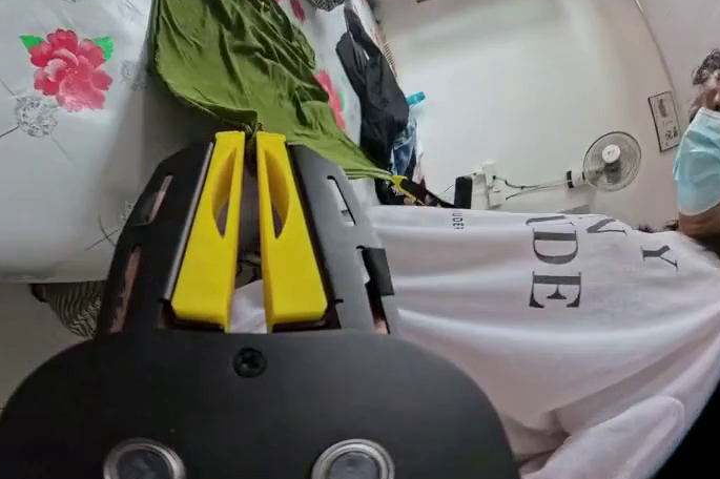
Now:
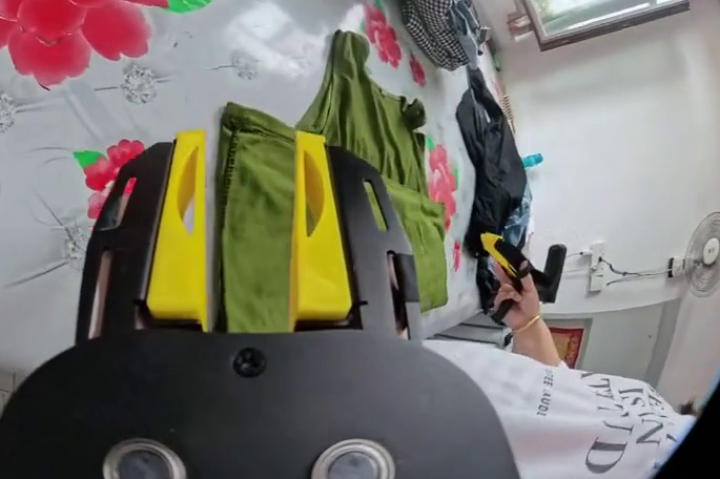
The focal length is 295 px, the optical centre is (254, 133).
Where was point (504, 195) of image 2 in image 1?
[388, 118]
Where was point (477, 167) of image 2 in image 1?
[361, 95]
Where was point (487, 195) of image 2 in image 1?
[372, 117]
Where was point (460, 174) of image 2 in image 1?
[345, 99]
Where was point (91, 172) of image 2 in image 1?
[35, 53]
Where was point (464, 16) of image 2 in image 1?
out of view
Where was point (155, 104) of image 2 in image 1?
[82, 3]
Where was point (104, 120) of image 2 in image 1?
[43, 13]
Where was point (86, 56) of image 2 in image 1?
out of view
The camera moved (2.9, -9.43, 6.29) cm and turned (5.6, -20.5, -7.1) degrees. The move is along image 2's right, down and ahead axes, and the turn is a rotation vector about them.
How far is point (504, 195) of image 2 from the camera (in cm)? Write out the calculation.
Match in image 1: (388, 118)
Lens distortion: too large to triangulate
Depth: about 77.5 cm
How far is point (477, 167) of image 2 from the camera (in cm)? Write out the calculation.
Match in image 1: (361, 95)
Lens distortion: too large to triangulate
Depth: about 86.3 cm
